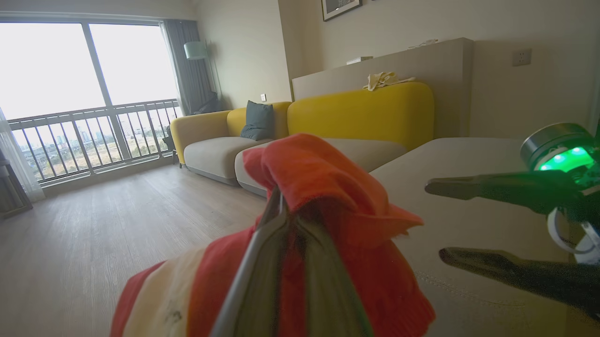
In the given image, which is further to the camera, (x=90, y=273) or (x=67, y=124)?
(x=67, y=124)

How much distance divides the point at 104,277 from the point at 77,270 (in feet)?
0.746

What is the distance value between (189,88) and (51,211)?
2.279 m

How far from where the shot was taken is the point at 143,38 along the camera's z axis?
129.06 inches

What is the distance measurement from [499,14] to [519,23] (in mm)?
124

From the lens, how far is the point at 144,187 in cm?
242.1

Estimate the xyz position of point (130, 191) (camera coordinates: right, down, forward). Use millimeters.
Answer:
(-1741, 307, 2359)

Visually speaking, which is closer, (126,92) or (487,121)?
(487,121)

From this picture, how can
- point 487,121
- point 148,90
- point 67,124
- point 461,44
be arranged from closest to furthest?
1. point 461,44
2. point 487,121
3. point 67,124
4. point 148,90

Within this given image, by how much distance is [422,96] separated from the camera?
1.302 meters

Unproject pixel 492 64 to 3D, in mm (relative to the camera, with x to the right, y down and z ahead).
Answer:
(1234, -620, 1408)

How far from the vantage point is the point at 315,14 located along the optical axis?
93.69 inches

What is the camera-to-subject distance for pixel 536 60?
1252mm

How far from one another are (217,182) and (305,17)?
1.982 meters

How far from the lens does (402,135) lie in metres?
1.315

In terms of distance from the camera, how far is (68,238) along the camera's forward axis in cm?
147.1

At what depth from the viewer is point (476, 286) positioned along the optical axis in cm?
34.6

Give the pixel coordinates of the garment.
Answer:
(318,178)

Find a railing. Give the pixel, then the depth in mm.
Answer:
(93,127), 2958 mm
